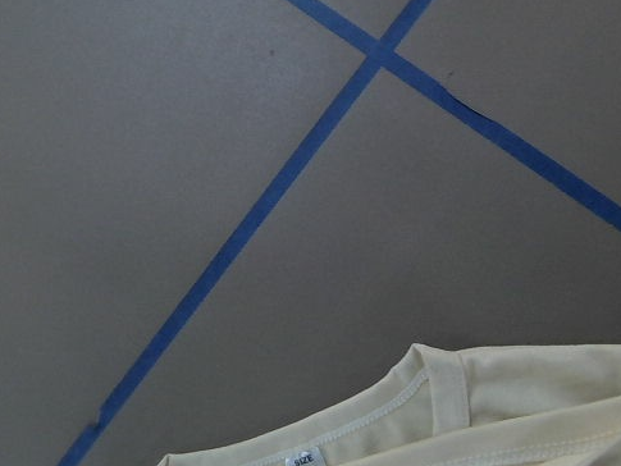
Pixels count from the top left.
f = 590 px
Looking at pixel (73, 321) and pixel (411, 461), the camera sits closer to pixel (411, 461).
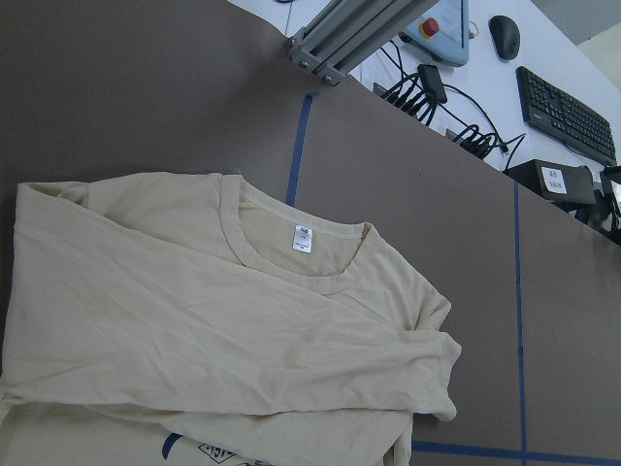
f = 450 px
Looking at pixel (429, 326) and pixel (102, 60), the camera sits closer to pixel (102, 60).
